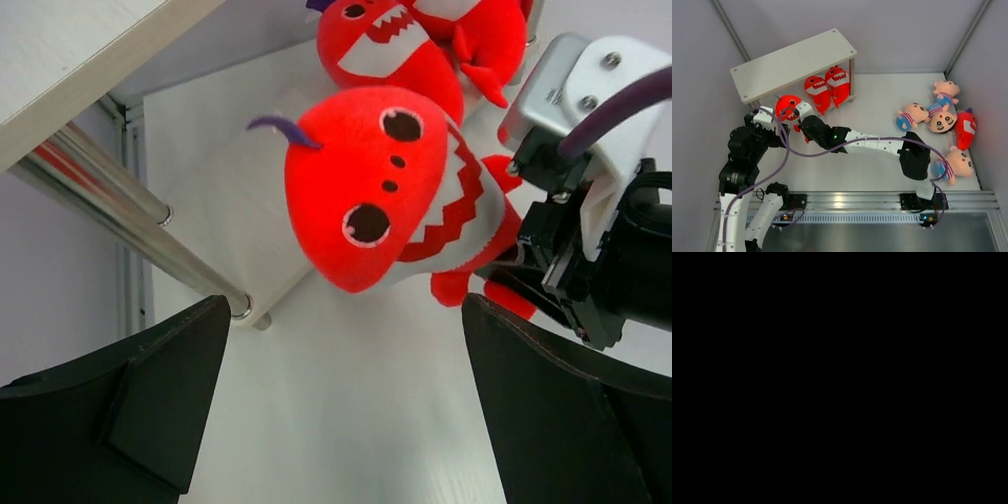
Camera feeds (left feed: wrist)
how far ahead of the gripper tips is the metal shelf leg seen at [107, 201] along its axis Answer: 85mm.
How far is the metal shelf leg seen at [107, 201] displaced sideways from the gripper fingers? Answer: 132mm to the left.
